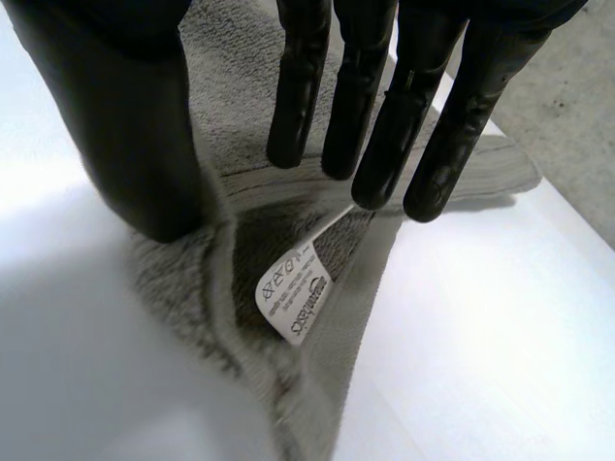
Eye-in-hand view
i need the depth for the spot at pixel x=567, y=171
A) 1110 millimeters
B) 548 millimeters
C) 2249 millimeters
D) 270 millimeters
B

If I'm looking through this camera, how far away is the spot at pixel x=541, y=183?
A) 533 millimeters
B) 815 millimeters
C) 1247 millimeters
A

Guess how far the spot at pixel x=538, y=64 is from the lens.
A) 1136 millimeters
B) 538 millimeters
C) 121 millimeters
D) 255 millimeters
B

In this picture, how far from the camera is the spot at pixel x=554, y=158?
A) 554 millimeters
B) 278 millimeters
A

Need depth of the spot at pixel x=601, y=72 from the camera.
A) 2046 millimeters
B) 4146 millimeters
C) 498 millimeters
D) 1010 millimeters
C

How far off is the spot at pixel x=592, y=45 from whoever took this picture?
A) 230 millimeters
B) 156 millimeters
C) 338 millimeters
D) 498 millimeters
D

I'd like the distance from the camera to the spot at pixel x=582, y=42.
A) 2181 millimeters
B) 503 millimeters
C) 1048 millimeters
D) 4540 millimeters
B

